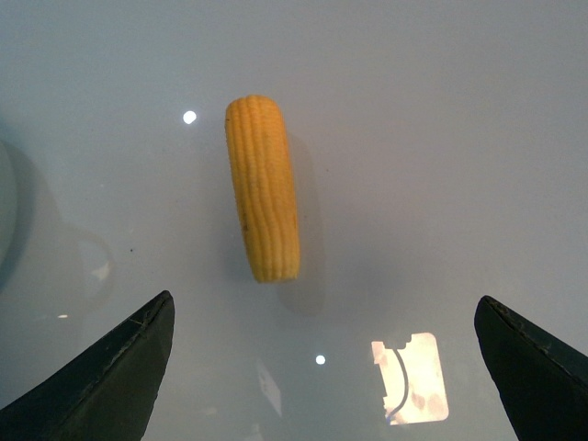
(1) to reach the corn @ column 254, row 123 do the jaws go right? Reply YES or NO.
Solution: NO
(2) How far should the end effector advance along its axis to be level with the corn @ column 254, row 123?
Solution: 8 in
